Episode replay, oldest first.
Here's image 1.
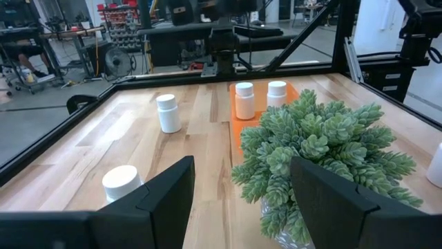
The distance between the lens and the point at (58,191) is 0.344m.
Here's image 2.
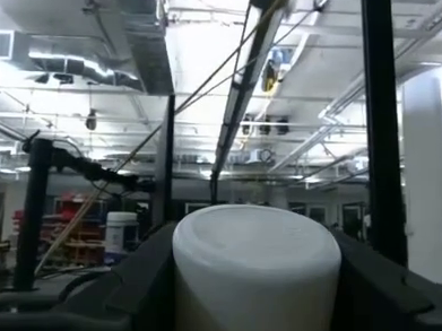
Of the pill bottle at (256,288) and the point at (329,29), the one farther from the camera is the point at (329,29).
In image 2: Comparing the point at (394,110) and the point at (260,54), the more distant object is the point at (260,54).
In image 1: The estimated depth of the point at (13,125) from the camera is 2.217m.
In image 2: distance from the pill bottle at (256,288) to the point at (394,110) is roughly 0.514m
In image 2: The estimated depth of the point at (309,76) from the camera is 3.840m.
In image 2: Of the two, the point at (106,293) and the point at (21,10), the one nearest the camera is the point at (106,293).
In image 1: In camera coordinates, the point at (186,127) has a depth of 0.476m.
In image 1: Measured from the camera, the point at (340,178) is 0.080m away.
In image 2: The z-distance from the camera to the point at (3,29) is 3.247m.
